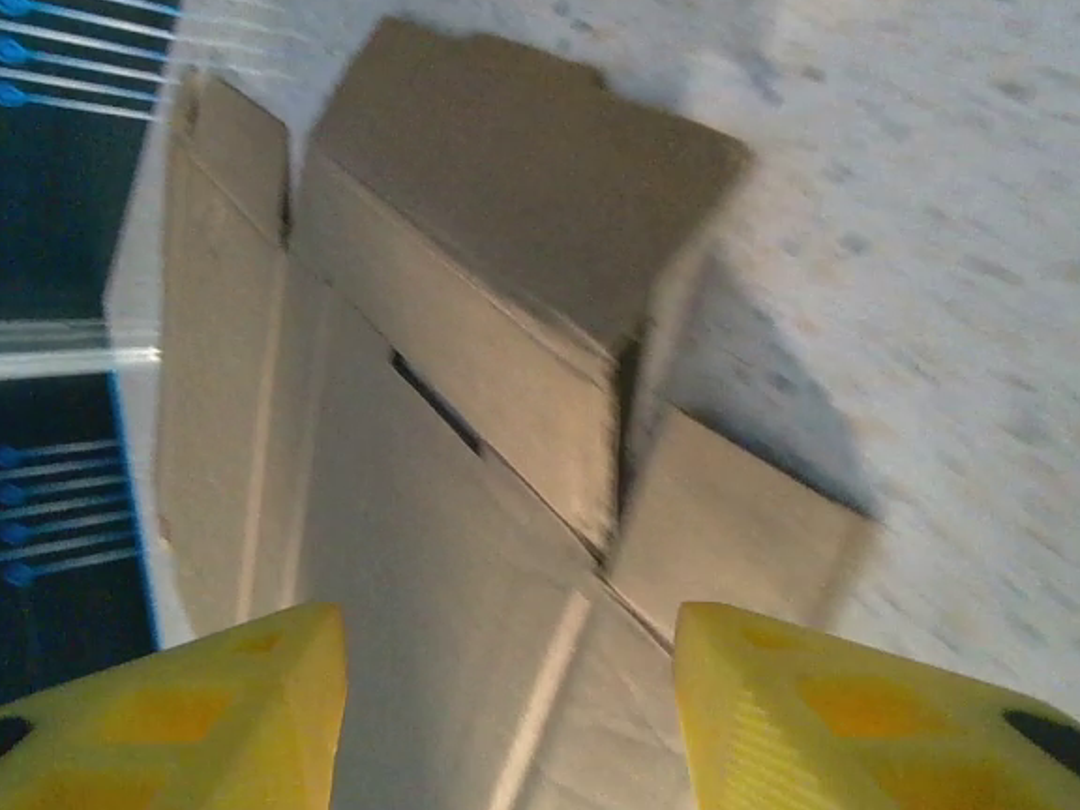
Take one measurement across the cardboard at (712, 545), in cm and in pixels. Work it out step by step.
Actual size ≈ 4.6 cm
Opposite edges: (631, 503), (832, 606)
Size in pixels = √((832 - 631)² + (606 - 503)²) = 226 px
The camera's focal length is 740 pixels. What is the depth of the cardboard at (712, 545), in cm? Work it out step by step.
Depth = focal length × actual size / size in pixels = 740 × 4.6 / 226 = 15.1 cm
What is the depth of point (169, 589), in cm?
55.8
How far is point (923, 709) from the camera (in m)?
0.065
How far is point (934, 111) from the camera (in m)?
0.113
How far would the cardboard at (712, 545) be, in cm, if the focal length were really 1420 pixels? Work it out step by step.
Depth = focal length × actual size / size in pixels = 1420 × 4.6 / 226 = 28.9 cm
